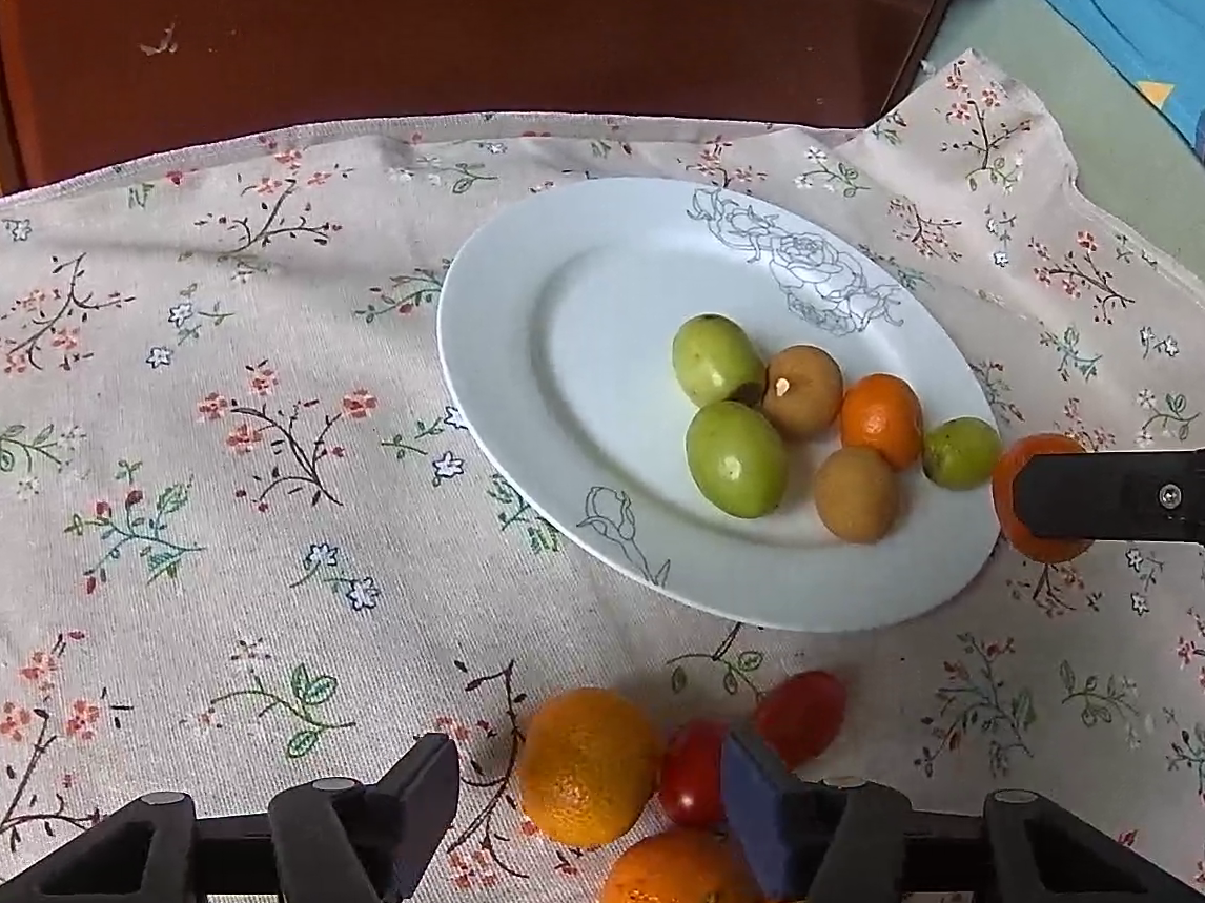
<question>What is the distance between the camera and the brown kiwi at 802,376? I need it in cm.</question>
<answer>Around 23.2 cm</answer>
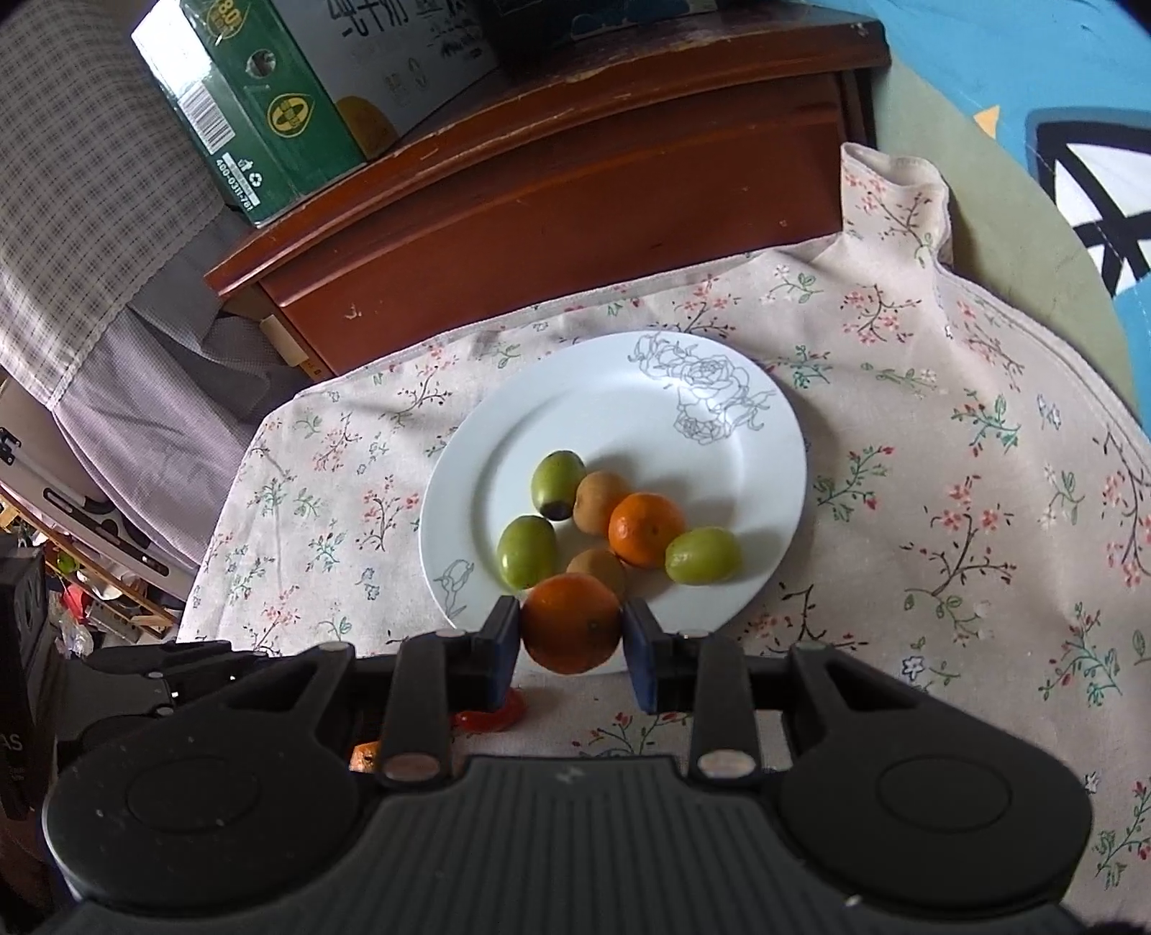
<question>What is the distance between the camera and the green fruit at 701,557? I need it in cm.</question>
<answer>Around 20.3 cm</answer>
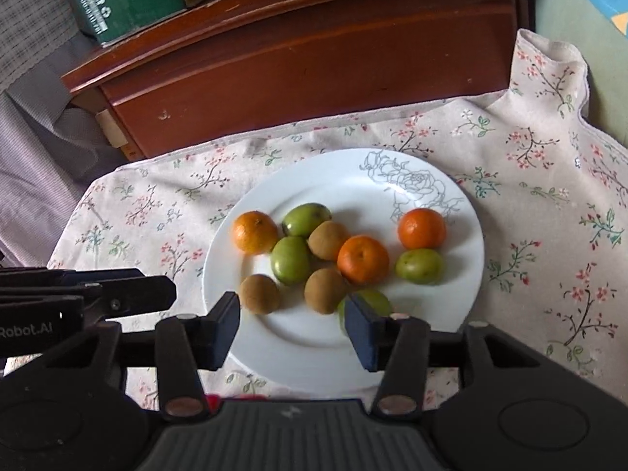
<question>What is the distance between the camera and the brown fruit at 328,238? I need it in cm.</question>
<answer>Around 24.5 cm</answer>
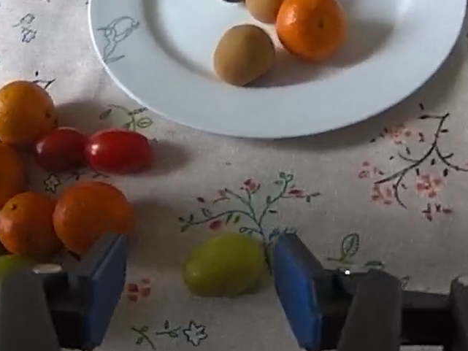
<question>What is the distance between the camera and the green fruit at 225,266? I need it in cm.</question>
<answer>Around 19.7 cm</answer>
